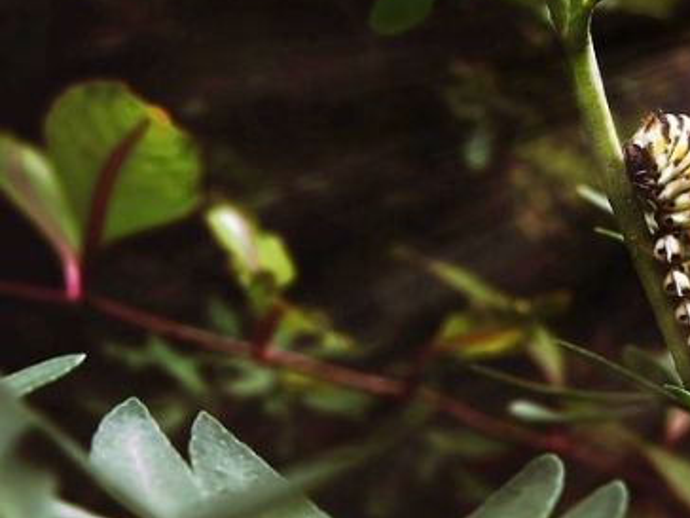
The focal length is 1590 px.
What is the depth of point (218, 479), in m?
0.116
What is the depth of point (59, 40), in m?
0.254
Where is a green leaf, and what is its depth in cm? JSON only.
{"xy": [120, 162], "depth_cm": 19.5}
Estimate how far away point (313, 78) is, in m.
0.258
